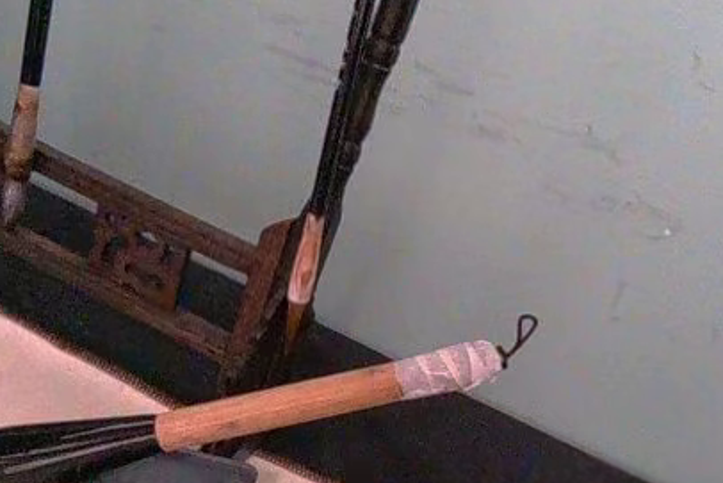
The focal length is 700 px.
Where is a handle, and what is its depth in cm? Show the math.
Position in the image: (463, 366)
Edges: (156, 430), (500, 359)
Span in the image = sqrt((500 - 156)**2 + (430 - 359)**2) = 351 px
True span ~ 11.5 cm
Depth = focal length * true span / span in the image = 700 * 11.5 / 351 = 22.9 cm
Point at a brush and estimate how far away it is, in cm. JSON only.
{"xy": [25, 116], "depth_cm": 29.7}
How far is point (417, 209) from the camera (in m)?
0.45
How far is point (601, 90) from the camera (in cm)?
39.1
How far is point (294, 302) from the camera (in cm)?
28.8
